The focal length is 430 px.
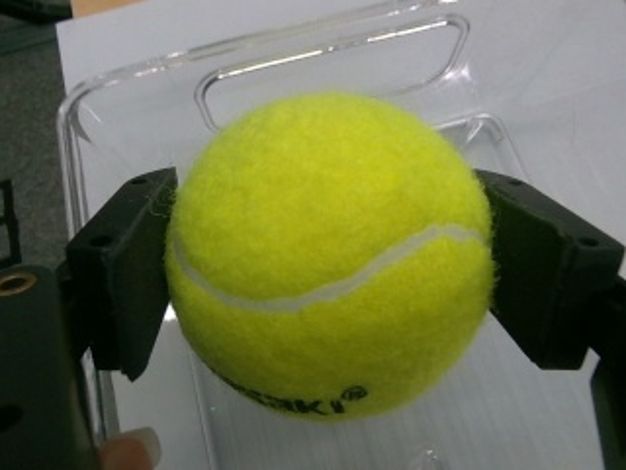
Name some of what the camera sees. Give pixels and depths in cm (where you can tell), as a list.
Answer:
- yellow tennis ball (329, 257): 5.6 cm
- clear plastic tray (425, 38)

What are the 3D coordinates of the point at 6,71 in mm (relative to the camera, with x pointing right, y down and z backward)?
(-783, -418, -1042)

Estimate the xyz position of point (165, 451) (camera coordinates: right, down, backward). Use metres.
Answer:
(-0.052, 0.077, -0.147)

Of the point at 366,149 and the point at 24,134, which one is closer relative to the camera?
the point at 366,149

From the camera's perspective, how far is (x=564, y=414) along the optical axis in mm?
154

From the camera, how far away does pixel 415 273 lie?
0.06 m

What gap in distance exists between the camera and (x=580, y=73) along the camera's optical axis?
0.20 m

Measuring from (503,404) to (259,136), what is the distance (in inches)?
5.51

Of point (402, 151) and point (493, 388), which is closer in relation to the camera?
point (402, 151)

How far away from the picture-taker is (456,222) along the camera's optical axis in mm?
63

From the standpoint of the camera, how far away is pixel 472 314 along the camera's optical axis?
0.07 metres

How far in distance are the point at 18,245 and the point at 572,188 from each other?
104.7cm

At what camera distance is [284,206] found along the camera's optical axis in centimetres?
5.8

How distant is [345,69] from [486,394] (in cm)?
14.9

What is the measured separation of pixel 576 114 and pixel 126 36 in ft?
0.72

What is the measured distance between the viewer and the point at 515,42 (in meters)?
0.20

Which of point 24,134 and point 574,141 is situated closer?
point 574,141

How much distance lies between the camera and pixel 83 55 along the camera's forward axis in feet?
0.70
